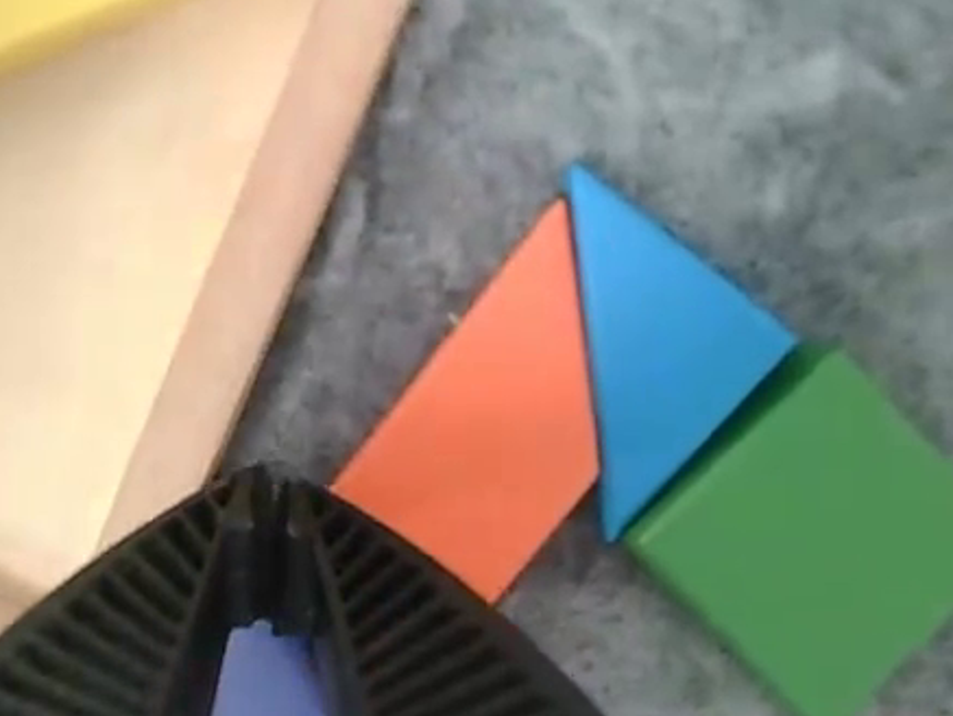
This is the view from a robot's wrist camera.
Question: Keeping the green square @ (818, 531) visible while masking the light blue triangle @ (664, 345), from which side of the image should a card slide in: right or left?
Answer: left

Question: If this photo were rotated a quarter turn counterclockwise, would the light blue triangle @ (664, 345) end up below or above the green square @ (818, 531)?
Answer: below

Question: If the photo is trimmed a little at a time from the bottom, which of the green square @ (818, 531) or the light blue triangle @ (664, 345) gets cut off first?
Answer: the green square

